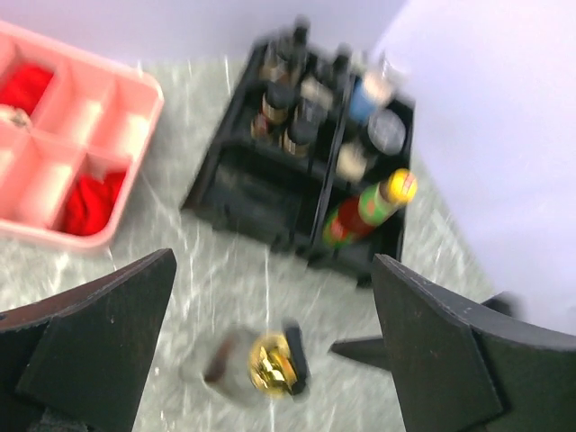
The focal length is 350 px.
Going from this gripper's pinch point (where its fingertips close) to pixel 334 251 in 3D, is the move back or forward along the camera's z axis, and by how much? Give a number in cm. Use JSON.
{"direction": "forward", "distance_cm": 31.7}

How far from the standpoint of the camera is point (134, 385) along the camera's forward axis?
111mm

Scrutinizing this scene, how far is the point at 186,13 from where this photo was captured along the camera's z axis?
529mm

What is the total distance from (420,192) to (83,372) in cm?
69.0

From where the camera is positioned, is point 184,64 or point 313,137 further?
point 184,64

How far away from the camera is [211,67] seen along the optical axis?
61.2cm

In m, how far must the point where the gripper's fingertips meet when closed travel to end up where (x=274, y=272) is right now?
0.369

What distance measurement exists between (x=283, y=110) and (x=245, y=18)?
195mm

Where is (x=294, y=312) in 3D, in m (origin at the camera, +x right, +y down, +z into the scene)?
(0.011, 0.134, 0.502)

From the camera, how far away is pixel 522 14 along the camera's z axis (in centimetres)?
53.9

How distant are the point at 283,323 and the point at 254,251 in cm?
10.9

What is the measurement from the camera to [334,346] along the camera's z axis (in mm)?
255

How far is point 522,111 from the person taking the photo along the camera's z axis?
1.870 ft

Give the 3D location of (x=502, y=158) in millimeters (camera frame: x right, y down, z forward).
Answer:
(379, -105, 614)

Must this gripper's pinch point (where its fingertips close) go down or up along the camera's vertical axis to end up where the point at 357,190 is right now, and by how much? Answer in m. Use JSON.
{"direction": "up", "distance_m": 0.059}

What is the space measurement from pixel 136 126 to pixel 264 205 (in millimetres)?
220

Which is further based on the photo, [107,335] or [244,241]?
[244,241]

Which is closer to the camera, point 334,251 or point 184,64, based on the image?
point 334,251

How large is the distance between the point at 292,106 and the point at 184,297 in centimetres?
30.7

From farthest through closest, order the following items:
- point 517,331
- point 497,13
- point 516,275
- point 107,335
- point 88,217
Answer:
1. point 516,275
2. point 497,13
3. point 88,217
4. point 107,335
5. point 517,331

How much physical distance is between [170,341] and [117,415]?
35.4 cm

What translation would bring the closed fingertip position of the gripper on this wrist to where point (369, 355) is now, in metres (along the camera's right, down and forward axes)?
(0.063, 0.077, 0.094)

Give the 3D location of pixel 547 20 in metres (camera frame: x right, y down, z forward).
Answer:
(0.384, -0.292, 0.515)

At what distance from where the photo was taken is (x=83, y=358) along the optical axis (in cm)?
8.3

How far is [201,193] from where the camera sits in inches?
18.49

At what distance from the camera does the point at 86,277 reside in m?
0.420

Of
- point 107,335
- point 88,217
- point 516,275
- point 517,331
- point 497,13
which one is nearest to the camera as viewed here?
point 517,331
